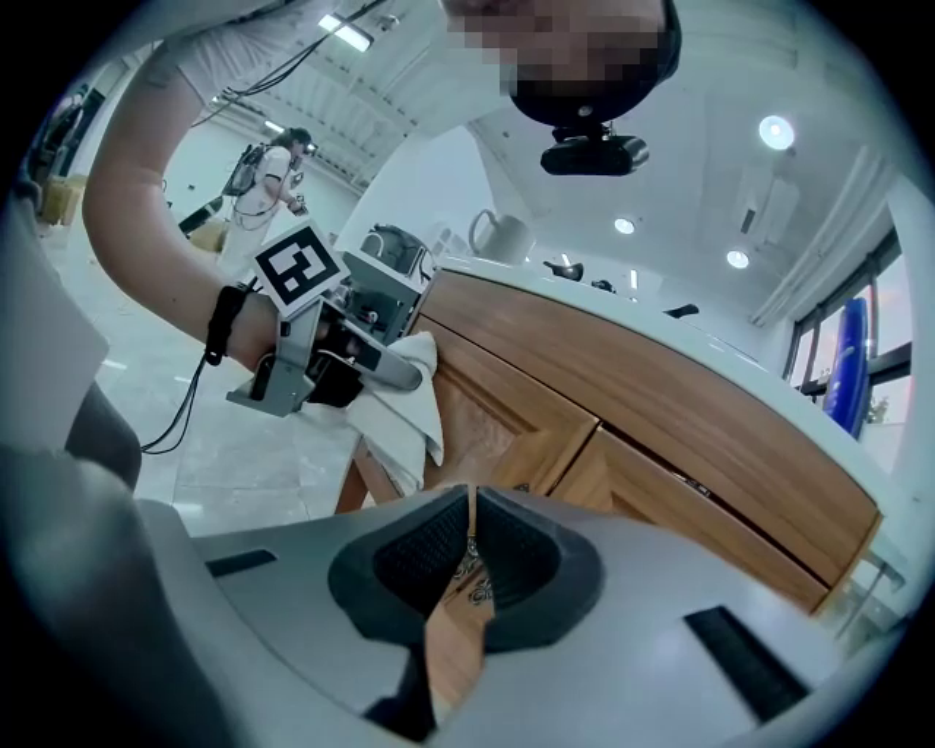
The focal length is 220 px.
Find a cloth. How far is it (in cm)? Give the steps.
Position in the image: (398, 424)
Opposite edges: (348, 418), (437, 411)
Apparent size = √((437 − 348)² + (418 − 411)²) = 89 px
Actual size ≈ 9.6 cm
Depth = focal length × actual size / apparent size = 220 × 9.6 / 89 = 23.7 cm
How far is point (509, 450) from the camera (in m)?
0.194
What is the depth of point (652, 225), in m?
4.277
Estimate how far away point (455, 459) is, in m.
0.229
